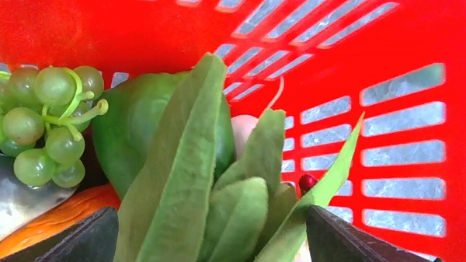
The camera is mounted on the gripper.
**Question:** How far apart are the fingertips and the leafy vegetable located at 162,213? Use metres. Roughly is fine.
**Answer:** 0.03m

